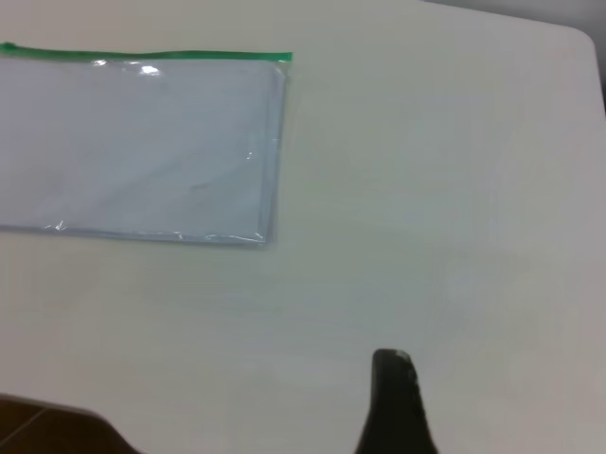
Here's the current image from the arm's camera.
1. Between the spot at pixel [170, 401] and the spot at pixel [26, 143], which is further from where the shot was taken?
the spot at pixel [26, 143]
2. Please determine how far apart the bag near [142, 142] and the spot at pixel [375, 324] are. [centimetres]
29.5 cm
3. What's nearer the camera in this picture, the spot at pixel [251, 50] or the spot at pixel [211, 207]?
the spot at pixel [211, 207]
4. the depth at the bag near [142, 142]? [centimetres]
58.4 cm
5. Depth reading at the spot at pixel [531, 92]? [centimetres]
65.1 cm
